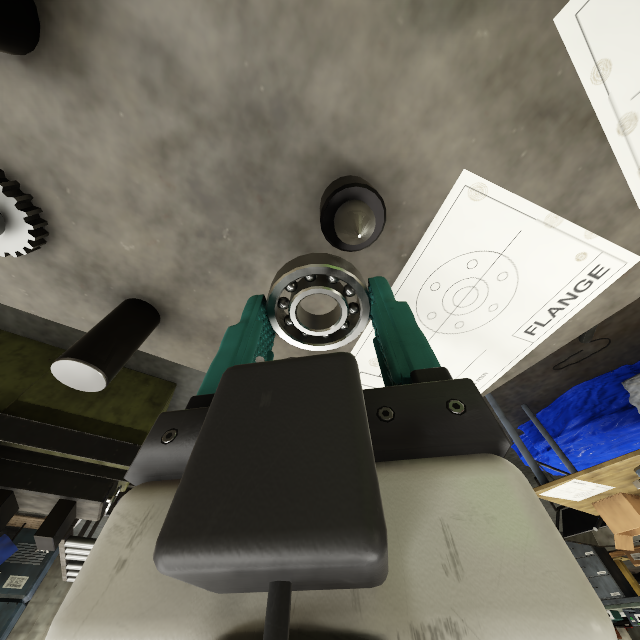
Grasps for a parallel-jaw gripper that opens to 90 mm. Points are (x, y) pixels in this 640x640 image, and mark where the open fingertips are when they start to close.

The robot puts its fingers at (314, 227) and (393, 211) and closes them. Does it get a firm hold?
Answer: Yes

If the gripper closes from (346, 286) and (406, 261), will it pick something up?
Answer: No

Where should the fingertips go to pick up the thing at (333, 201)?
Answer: [[322, 236], [387, 203]]

